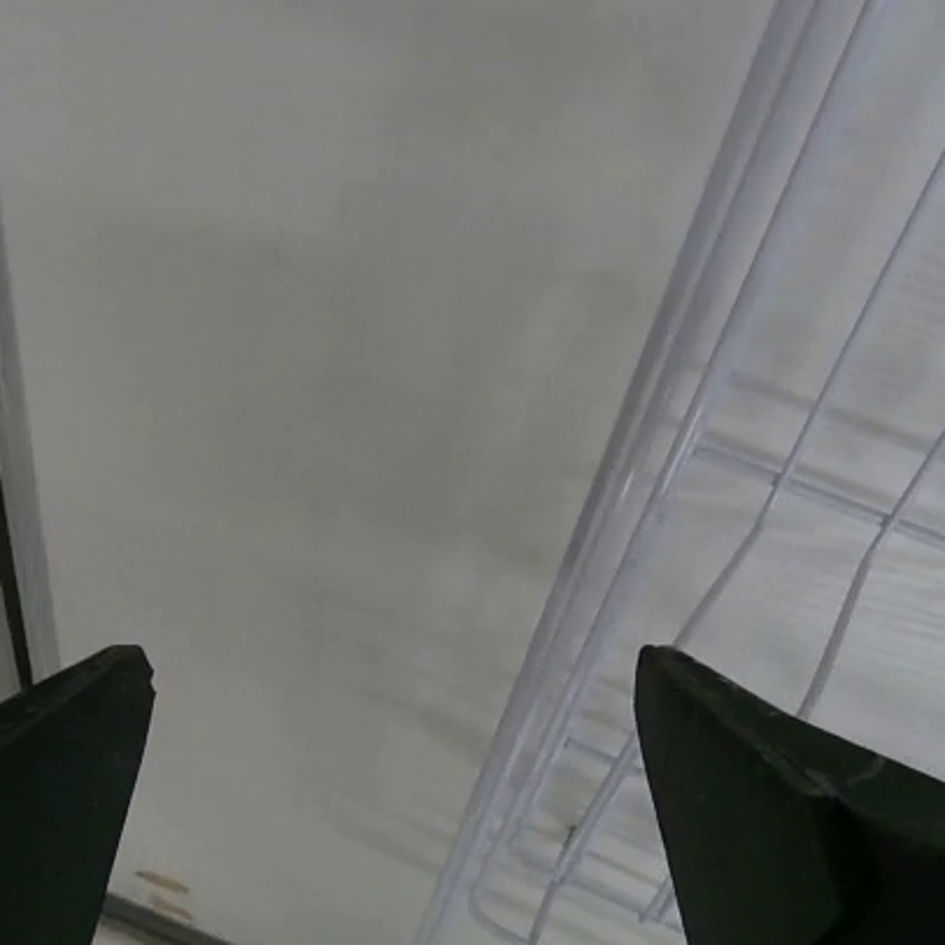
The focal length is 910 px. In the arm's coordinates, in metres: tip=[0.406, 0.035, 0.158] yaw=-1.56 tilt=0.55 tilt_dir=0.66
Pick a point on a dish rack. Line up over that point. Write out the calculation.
Dish rack: at (876, 485)
Going straight down, the gripper lands at: (564, 423)
Offset right in the image ≈ 0.085 m
Offset up in the image ≈ -0.008 m
Image right, in the arm's axes = (cos(yaw), sin(yaw)) = (cos(-1.56), sin(-1.56)) = (0.011, -1.000)
Image up, in the arm's axes = (-sin(yaw), cos(yaw)) = (1.000, 0.011)
Move = offset right × image right + offset up × image up = 0.085 × (0.011, -1.000) + (-0.008) × (1.000, 0.011) = (-0.007, -0.085) m
Target = tip + move = (0.406, 0.035) + (-0.007, -0.085) = (0.399, -0.050) m
Distance to move = √((-0.007)² + (-0.085)²) = 0.085 m
Lined up to begin with (within 0.02 m)? 0.085 ≥ 0.02, so no
